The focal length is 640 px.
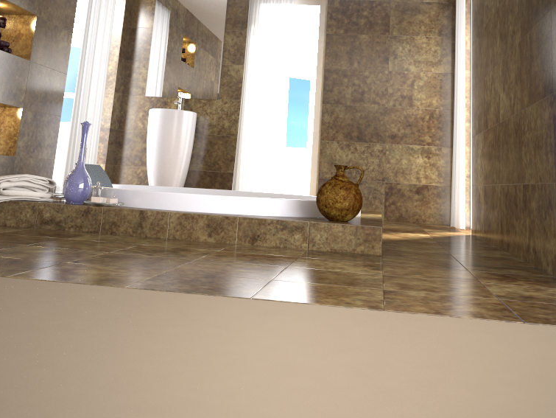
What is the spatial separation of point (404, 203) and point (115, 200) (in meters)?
3.47

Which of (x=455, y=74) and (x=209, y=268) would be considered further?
(x=455, y=74)

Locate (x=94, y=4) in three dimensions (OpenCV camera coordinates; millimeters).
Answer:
(-1669, -1811, 5548)

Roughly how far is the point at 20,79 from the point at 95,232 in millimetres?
2079

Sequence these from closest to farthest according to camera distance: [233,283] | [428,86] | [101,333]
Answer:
[101,333], [233,283], [428,86]

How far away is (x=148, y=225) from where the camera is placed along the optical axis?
3167 mm

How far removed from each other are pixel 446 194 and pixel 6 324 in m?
5.20

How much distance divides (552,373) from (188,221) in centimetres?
215

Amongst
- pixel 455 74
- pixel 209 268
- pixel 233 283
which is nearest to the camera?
pixel 233 283

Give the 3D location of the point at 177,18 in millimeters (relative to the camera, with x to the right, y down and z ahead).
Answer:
(-1062, -1943, 6409)

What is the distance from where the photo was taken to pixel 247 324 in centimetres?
143

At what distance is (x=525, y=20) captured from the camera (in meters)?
2.98

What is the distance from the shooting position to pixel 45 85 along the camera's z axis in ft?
16.5

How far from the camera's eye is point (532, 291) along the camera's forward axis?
2.15m

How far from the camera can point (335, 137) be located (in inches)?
244

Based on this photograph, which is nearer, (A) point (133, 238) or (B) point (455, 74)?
(A) point (133, 238)

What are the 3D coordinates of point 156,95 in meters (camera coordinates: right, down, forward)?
(-1.24, -1.13, 6.46)

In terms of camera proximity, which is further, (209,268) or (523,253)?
(523,253)

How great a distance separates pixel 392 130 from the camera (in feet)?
20.1

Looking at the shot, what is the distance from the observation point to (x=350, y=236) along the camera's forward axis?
9.91 feet

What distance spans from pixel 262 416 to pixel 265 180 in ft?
17.7

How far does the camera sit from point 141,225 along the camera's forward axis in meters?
3.17

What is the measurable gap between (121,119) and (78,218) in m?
3.51
